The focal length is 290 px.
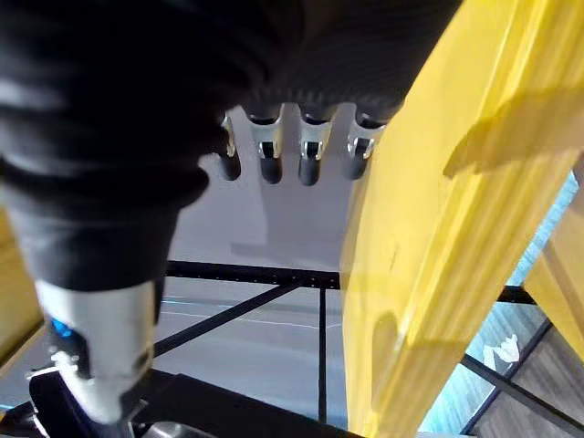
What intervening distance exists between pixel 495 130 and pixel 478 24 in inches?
2.33

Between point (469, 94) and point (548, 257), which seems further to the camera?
point (548, 257)

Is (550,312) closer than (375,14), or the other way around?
(375,14)

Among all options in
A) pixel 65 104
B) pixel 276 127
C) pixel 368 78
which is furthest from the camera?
pixel 276 127

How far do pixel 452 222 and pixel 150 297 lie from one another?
0.182 m

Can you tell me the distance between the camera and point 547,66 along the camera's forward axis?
129 mm

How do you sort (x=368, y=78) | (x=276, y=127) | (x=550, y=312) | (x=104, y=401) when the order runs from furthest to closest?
1. (x=550, y=312)
2. (x=276, y=127)
3. (x=104, y=401)
4. (x=368, y=78)

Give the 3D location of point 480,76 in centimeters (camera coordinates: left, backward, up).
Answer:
(-10.6, -14.9, 8.2)

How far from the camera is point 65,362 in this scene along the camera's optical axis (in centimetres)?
8.3

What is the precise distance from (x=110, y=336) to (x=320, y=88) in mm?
89

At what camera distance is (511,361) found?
0.964 meters

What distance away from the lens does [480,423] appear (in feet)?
3.537

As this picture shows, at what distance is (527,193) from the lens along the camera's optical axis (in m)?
0.173

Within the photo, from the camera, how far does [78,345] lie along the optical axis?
7.9 centimetres

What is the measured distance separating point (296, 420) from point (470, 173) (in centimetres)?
17.7

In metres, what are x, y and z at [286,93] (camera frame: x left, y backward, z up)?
(-0.002, -0.079, 0.039)

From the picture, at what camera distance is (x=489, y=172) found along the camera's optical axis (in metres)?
0.161

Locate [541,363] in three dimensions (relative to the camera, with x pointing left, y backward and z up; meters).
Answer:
(-0.780, -0.840, -0.383)

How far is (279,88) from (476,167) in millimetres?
140

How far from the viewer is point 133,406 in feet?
0.377

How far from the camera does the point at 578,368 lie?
73.0 centimetres
